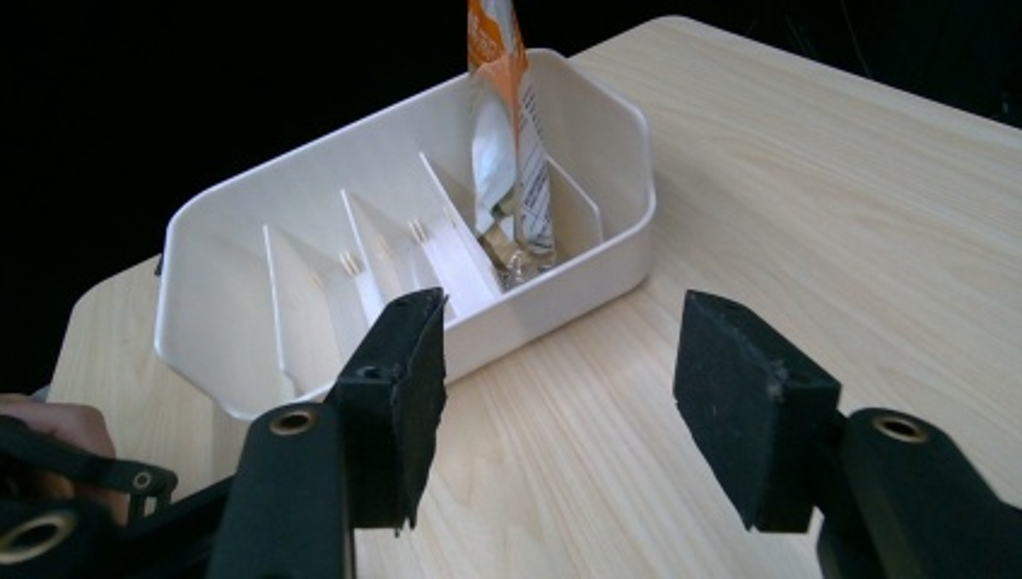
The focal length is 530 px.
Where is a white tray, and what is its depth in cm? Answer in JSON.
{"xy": [331, 232], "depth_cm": 33.7}
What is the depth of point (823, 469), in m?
0.070
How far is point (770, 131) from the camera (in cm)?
35.6
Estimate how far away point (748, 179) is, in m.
0.328
